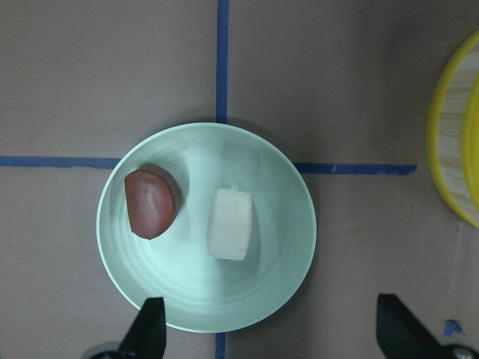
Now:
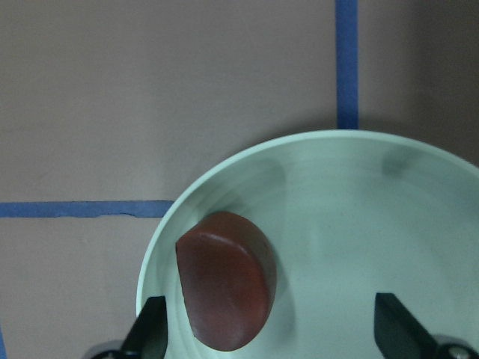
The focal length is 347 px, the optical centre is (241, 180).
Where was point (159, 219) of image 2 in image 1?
[112, 169]
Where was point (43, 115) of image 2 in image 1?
[35, 100]
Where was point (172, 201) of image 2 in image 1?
[120, 158]
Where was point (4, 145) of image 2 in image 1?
[4, 117]
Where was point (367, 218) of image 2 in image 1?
[230, 170]
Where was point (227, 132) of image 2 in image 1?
[156, 119]
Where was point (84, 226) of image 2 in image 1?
[60, 173]
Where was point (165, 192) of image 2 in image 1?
[116, 153]
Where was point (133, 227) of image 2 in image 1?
[93, 174]
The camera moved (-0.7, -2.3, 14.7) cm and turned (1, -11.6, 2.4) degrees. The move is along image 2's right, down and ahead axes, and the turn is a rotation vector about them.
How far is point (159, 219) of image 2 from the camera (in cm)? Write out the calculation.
Same point in image 1: (112, 169)
Lens distortion: small
With the camera's turn undone = (112, 169) rotated by (-1, 11.6, -2.4) degrees = (187, 179)
Shift in y = 179 - 219 = -40 px
Pixels from centre = 179 - 180 = -1 px
Depth = (focal length × move down - pixels from centre × move ahead) / shift = (347 × (-2.3) - (-1) × 14.7) / (-40) = (-798.1 - (-14.7)) / (-40) = -783.4 / (-40) = 19.6 cm
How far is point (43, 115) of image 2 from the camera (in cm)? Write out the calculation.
Same point in image 1: (35, 100)
Lens distortion: small
With the camera's turn undone = (35, 100) rotated by (-1, 11.6, -2.4) degrees = (119, 120)
Shift in x = 119 - 43 = 76 px
Pixels from centre = 119 - 241 = -122 px
Depth = (focal length × move right - pixels from centre × move ahead) / shift = (347 × (-0.7) - (-122) × 14.7) / 76 = (-242.9 - (-1793.4)) / 76 = 1550.5 / 76 = 20.4 cm
